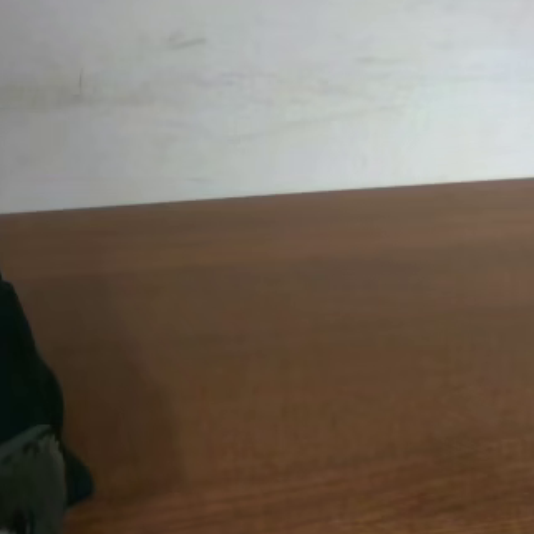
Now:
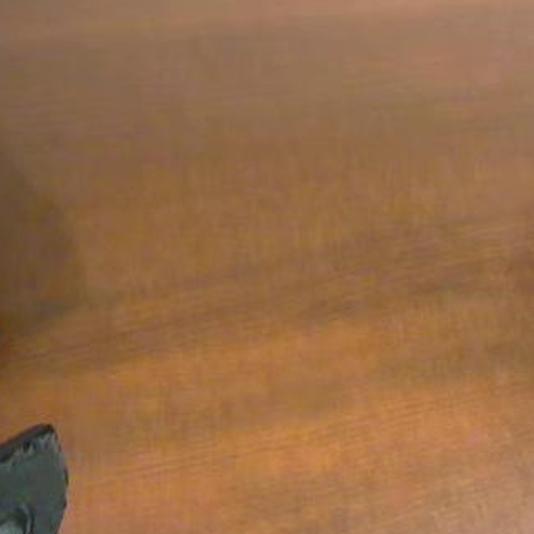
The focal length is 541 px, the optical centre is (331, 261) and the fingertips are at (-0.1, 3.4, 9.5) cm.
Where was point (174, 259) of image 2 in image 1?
[272, 448]
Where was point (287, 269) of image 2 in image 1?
[387, 463]
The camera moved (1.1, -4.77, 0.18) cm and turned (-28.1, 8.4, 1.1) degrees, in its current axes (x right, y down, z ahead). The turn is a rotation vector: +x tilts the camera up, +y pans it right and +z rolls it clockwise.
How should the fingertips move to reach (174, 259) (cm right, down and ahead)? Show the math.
Match in image 1: (272, 448)
Lens distortion: small
With the camera's turn undone = (272, 448) rotated by (28.1, -8.4, -1.1) degrees = (194, 178)
Shift in y = 178 - 259 = -81 px
Pixels from centre = 178 - 261 = -83 px
Depth = (focal length × move down - pixels from centre × move ahead) / shift = (541 × (-4.77) - (-83) × 0.18) / (-81) = (-2580.57 - (-14.94)) / (-81) = -2565.63 / (-81) = 31.7 cm
Right of the camera = (x - centre x) × depth / focal length = (174 - 331) × 31.7 / 541 = -9.2 cm
Down from the camera = (y - centre y) × depth / focal length = (259 - 261) × 31.7 / 541 = -0.1 cm
Offset = (right, down, depth) - fingertips = (-9.2, -0.1, 31.7) - (-0.1, 3.4, 9.5) = (-9.1, -3.5, 22.2) cm
Between the fingers? no
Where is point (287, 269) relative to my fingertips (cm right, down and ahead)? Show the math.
Match in image 1: (387, 463)
Lens distortion: small
With the camera's turn undone = (387, 463) rotated by (28.1, -8.4, -1.1) degrees = (306, 188)
Shift in y = 188 - 269 = -81 px
Pixels from centre = 188 - 261 = -73 px
Depth = (focal length × move down - pixels from centre × move ahead) / shift = (541 × (-4.77) - (-73) × 0.18) / (-81) = (-2580.57 - (-13.14)) / (-81) = -2567.43 / (-81) = 31.7 cm
Right of the camera = (x - centre x) × depth / focal length = (287 - 331) × 31.7 / 541 = -2.6 cm
Down from the camera = (y - centre y) × depth / focal length = (269 - 261) × 31.7 / 541 = 0.5 cm
Offset = (right, down, depth) - fingertips = (-2.6, 0.5, 31.7) - (-0.1, 3.4, 9.5) = (-2.5, -2.9, 22.2) cm
Between the fingers? no
